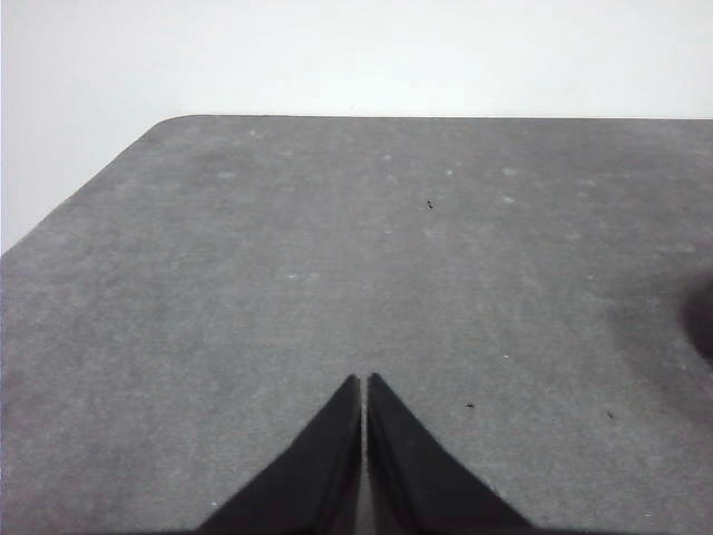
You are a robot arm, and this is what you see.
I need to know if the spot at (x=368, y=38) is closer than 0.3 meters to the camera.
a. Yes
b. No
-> b.
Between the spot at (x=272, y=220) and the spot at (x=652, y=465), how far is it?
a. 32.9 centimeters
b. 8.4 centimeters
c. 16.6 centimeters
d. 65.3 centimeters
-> a.
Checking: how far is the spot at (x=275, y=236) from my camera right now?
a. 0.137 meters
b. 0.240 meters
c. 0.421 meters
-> c.
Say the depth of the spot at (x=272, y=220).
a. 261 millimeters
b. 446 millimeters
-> b.
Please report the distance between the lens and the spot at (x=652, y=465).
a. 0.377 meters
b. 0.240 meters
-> b.
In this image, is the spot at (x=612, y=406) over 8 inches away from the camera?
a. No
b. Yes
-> b.
